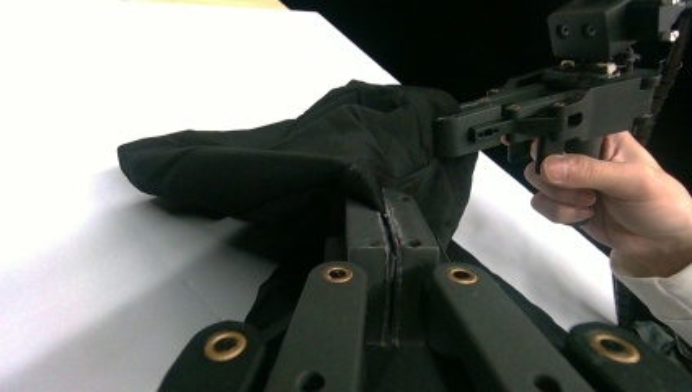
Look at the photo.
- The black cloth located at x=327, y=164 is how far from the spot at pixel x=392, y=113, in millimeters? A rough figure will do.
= 78
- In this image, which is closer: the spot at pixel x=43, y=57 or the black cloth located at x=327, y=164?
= black cloth located at x=327, y=164
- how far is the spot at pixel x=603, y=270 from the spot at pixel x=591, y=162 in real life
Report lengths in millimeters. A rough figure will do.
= 239
